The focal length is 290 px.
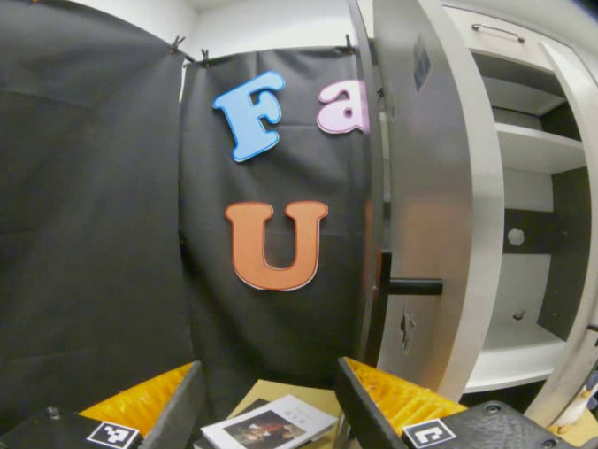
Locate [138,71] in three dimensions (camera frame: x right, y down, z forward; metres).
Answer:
(-0.475, -0.547, 0.646)

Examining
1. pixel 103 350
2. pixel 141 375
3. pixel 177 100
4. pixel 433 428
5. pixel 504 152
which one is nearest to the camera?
pixel 433 428

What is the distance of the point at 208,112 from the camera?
929mm

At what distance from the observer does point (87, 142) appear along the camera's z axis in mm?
535

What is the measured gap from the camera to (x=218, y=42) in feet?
3.068

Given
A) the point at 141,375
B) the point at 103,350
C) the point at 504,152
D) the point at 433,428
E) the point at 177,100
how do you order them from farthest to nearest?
the point at 177,100 → the point at 141,375 → the point at 103,350 → the point at 504,152 → the point at 433,428

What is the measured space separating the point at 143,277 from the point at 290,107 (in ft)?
2.559

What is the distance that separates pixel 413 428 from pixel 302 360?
99.2 centimetres

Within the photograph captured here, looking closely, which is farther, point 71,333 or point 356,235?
point 356,235

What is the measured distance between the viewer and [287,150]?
0.912 meters

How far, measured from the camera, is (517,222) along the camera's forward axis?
536 millimetres

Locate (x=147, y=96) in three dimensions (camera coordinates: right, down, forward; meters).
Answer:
(-0.455, -0.461, 0.700)

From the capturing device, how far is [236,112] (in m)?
0.914

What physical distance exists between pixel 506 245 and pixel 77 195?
103.4cm

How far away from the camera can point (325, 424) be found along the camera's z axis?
1.651 feet

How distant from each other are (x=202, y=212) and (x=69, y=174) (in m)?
0.478

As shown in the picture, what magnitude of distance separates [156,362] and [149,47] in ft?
3.849

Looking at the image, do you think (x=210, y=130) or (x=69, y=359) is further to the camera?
(x=210, y=130)

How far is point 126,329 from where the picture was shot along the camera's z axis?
2.072 ft

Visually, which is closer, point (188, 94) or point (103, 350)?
point (103, 350)

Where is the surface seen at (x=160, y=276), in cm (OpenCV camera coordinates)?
(-42.0, 17.7, 77.3)

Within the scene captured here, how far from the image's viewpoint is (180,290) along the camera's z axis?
85.0cm

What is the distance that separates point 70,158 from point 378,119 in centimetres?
66.4
